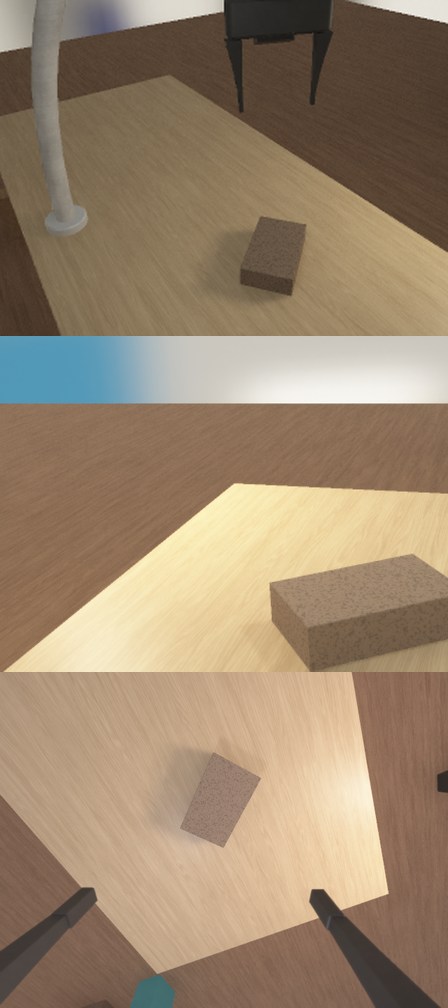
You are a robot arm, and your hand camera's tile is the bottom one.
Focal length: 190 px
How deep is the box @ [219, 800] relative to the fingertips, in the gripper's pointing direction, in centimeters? The box @ [219, 800] is 28.8 cm ahead.
